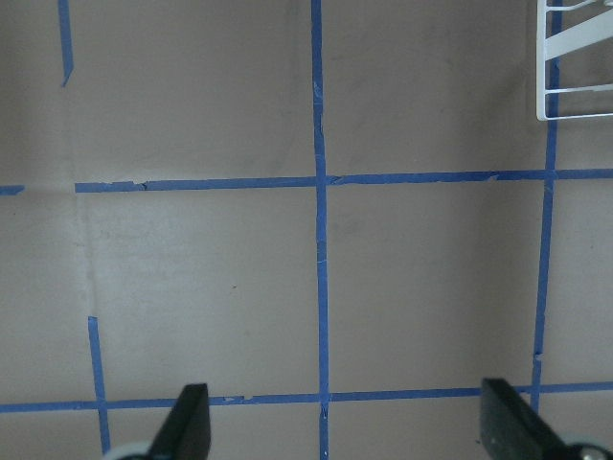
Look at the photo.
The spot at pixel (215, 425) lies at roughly 497mm from the camera.
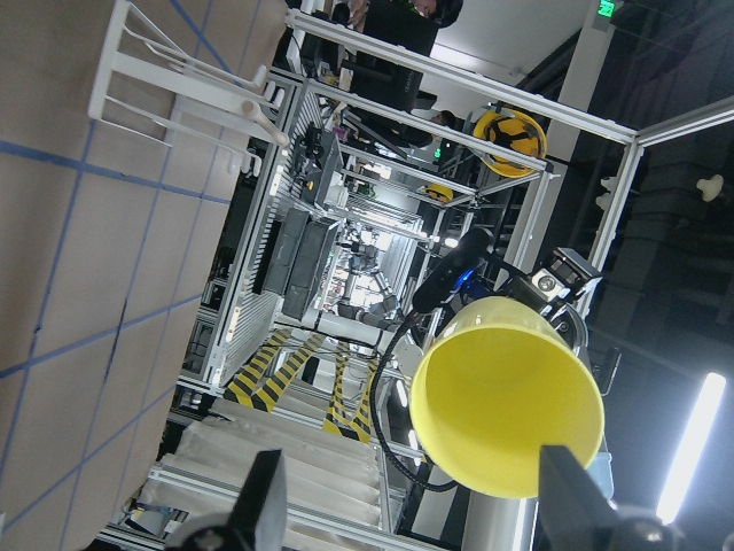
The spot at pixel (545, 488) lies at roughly 149mm from the camera.
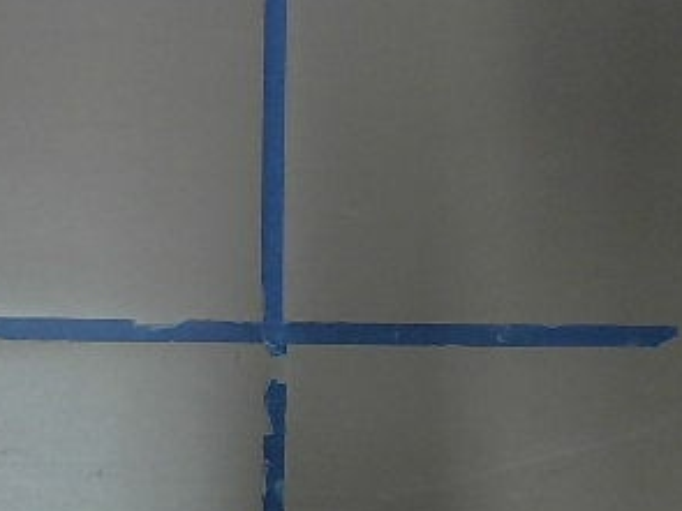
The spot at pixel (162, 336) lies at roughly 477mm from the camera.
